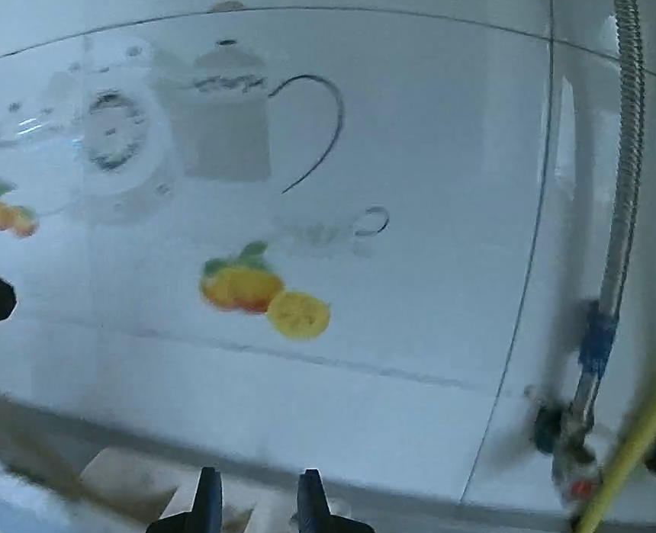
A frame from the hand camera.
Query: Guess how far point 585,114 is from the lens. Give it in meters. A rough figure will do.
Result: 0.27m
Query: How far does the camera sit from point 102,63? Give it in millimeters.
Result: 310mm
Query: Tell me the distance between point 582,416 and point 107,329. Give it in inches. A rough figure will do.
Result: 15in
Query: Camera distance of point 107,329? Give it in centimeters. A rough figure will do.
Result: 37cm
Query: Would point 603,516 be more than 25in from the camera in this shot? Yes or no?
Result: No
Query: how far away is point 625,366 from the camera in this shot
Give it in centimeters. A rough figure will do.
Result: 30cm
